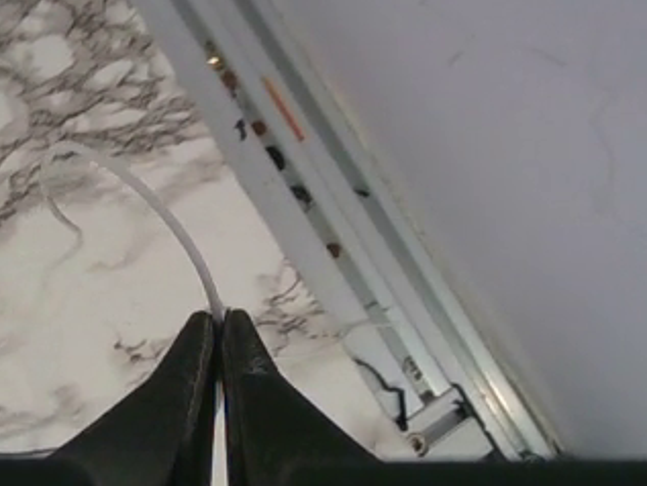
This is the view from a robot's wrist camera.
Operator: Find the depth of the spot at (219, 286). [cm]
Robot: The spot at (219, 286) has a depth from the camera of 39.6 centimetres.
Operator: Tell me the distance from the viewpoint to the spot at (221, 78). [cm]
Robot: The distance between the camera and the spot at (221, 78) comes out to 42.5 centimetres.
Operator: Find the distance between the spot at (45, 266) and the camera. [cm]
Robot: The camera sees the spot at (45, 266) at a depth of 37.6 centimetres.
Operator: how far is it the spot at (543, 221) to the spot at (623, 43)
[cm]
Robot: The distance separating the spot at (543, 221) and the spot at (623, 43) is roughly 11.6 centimetres.
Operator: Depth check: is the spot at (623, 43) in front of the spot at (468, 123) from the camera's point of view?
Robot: Yep
